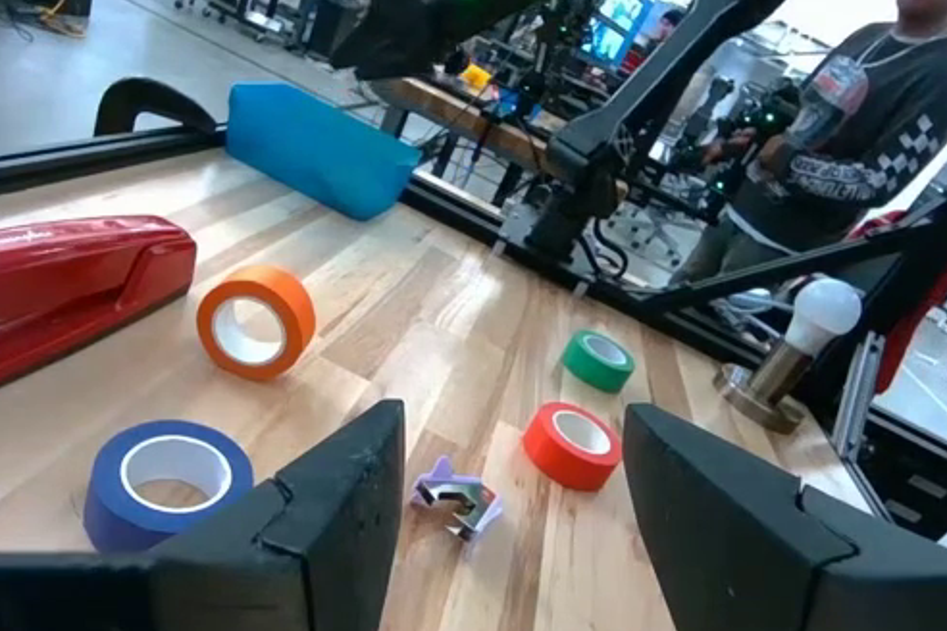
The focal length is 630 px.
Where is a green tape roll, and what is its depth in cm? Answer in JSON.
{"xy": [599, 362], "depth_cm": 54.2}
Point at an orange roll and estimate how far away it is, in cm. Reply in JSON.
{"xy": [256, 358], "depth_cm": 36.2}
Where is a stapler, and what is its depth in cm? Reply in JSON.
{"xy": [4, 297], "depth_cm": 26.9}
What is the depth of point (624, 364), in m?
0.552
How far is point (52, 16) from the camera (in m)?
3.823
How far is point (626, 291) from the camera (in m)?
0.758
